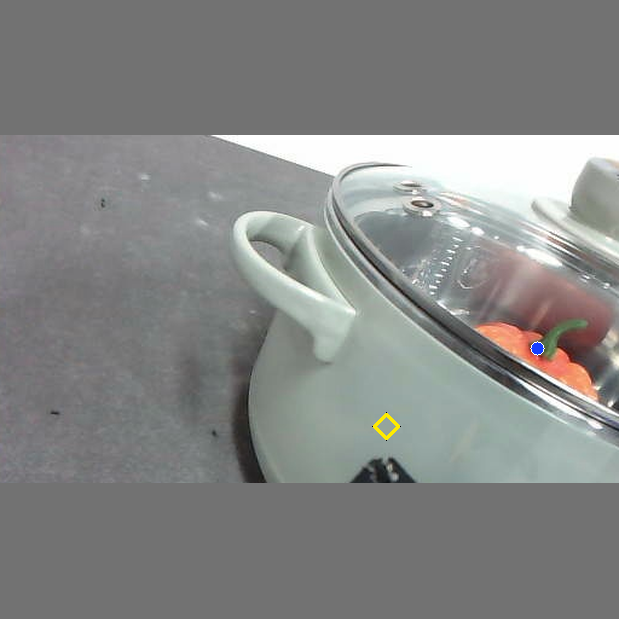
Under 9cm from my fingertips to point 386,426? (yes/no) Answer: yes
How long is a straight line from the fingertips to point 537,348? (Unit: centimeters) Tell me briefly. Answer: Estimated at 17.5cm.
